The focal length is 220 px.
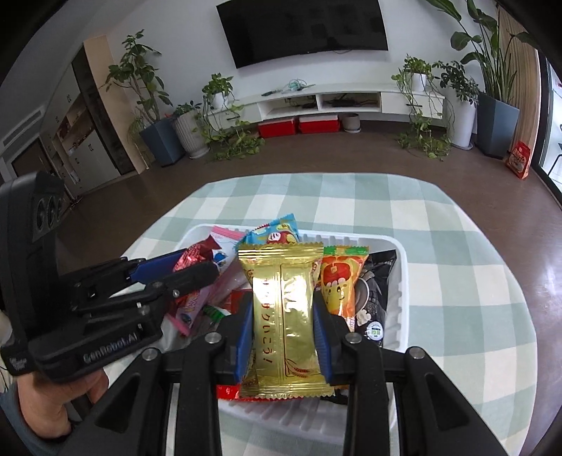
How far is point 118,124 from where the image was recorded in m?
1.811

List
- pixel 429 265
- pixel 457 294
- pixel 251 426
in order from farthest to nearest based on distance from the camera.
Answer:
pixel 429 265 > pixel 457 294 > pixel 251 426

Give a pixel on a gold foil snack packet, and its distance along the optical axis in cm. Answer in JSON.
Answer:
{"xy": [283, 316], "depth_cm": 10.0}

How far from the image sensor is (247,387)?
0.087 m

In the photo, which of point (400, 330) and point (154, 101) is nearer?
point (400, 330)

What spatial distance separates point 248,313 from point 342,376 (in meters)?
0.049

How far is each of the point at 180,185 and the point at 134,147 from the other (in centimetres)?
137.7

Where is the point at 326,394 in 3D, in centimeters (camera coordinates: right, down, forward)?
(2.3, 7.7, 8.8)

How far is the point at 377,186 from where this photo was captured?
0.962ft

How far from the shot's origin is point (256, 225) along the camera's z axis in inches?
11.90

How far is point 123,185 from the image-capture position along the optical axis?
227.3cm

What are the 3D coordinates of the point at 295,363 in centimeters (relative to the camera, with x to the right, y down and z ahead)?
(0.7, 6.0, 9.4)

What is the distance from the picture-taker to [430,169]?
1.083 m

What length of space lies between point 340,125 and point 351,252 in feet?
6.135

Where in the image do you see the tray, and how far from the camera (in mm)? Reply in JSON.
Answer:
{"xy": [402, 291], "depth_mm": 160}

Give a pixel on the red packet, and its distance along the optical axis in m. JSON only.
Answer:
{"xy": [193, 253], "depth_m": 0.162}

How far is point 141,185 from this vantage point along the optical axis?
1.985 m

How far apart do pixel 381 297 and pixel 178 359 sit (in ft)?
0.507

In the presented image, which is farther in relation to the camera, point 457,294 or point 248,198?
point 248,198

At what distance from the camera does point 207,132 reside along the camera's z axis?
5.772 ft
